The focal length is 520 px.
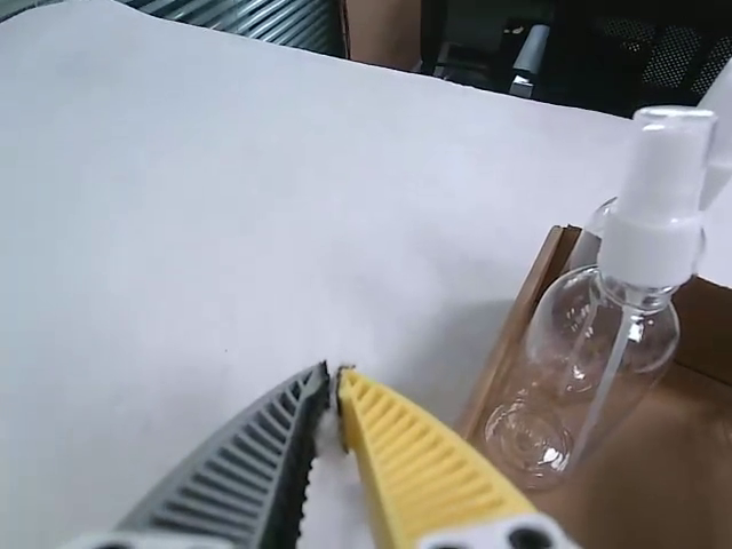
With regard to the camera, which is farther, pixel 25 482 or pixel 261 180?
pixel 261 180

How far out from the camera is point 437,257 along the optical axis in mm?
280

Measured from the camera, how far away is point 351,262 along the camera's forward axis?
274 millimetres

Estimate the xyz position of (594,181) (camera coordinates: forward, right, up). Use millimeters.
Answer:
(331, 152, 55)

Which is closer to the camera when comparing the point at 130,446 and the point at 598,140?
the point at 130,446

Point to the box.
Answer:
[511, 343]

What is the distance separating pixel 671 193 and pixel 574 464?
121 mm

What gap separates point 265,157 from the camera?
0.323 m

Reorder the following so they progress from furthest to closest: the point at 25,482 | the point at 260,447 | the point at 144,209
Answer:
1. the point at 144,209
2. the point at 25,482
3. the point at 260,447

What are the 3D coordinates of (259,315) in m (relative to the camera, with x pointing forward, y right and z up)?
(0.251, -0.046, -0.022)

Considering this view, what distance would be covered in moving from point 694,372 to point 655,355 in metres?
0.119

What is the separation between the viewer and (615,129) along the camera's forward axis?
369 millimetres

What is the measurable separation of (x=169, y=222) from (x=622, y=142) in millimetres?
303

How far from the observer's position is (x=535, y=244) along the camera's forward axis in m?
0.294

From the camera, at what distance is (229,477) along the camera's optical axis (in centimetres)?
9.0

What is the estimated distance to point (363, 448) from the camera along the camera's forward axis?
0.355 feet

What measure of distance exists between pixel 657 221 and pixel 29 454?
0.233 m

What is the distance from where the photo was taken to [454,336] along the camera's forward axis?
0.251 metres
